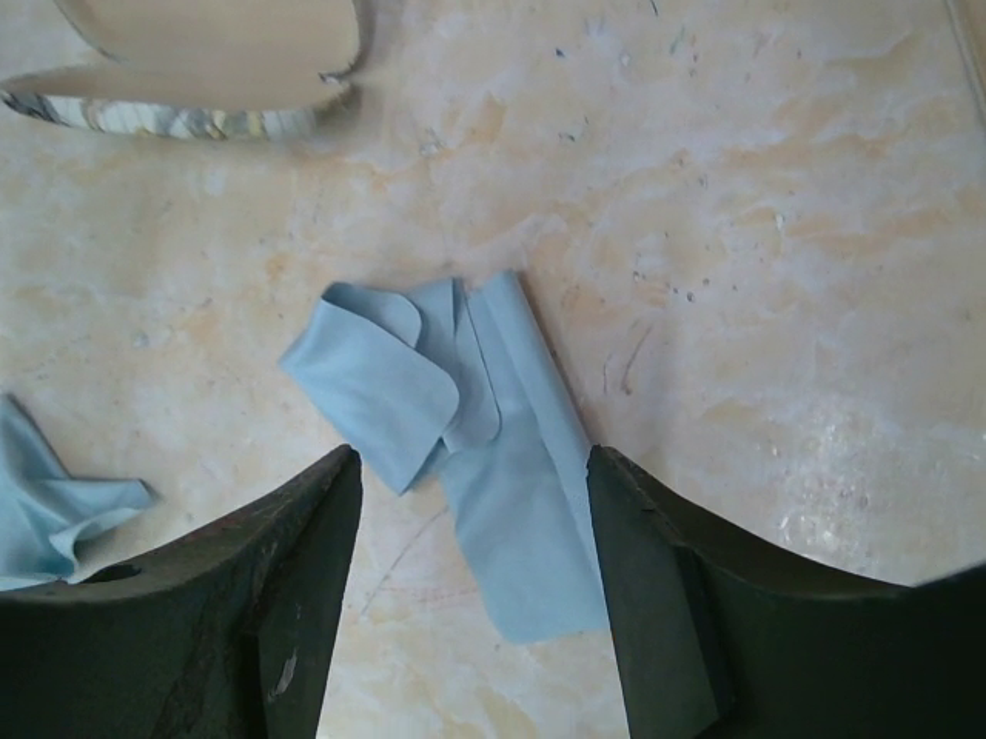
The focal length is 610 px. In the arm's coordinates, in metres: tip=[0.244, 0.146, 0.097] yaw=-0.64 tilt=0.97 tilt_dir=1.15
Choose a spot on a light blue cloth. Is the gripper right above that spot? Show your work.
Light blue cloth: at (53, 511)
Going straight down, the gripper lands at: (545, 441)
Offset right in the picture ≈ -0.240 m
Offset up in the picture ≈ -0.039 m
Picture right, in the arm's axes = (cos(yaw), sin(yaw)) = (cos(-0.64), sin(-0.64)) = (0.802, -0.597)
Picture up, in the arm's axes = (-sin(yaw), cos(yaw)) = (0.597, 0.802)
Move = offset right · picture right + offset up · picture up = -0.240 · (0.802, -0.597) + (-0.039) · (0.597, 0.802) = (-0.216, 0.112) m
New position = tip + move = (0.244, 0.146) + (-0.216, 0.112) = (0.028, 0.258) m
Length of the move = √((-0.216)² + 0.112²) = 0.243 m
Lined up (within 0.02 m)? 0.243 ≥ 0.02, so no
